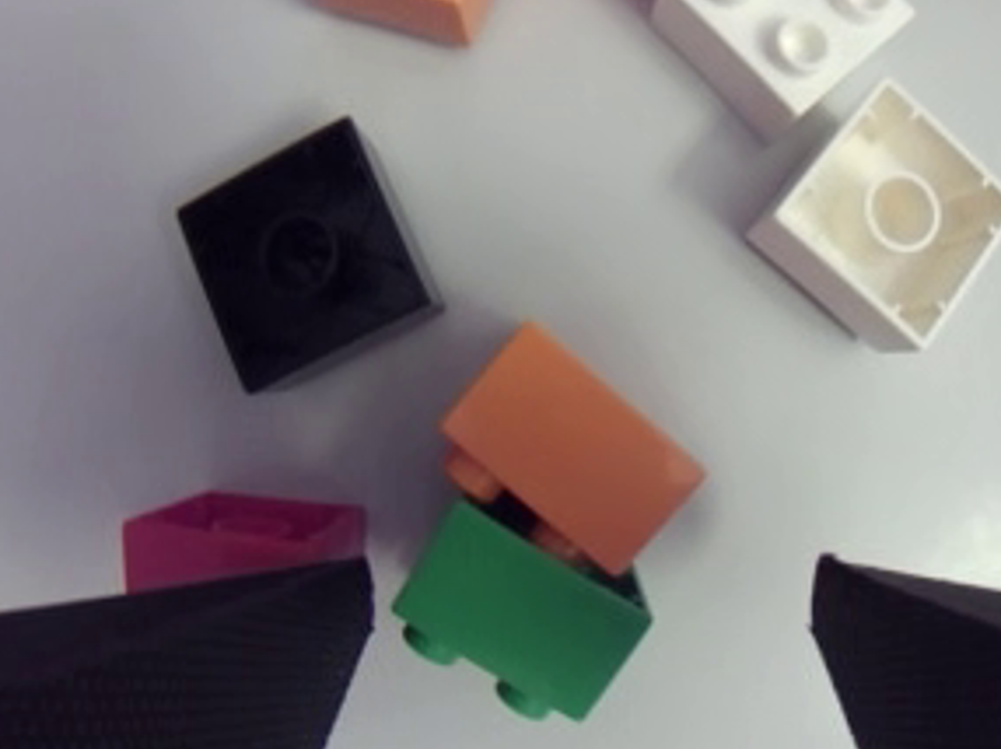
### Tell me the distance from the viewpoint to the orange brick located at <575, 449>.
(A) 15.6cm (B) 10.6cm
B

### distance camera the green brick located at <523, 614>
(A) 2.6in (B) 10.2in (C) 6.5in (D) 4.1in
D

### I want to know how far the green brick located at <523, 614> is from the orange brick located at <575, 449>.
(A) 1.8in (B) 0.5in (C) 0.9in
C

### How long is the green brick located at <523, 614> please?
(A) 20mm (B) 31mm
B

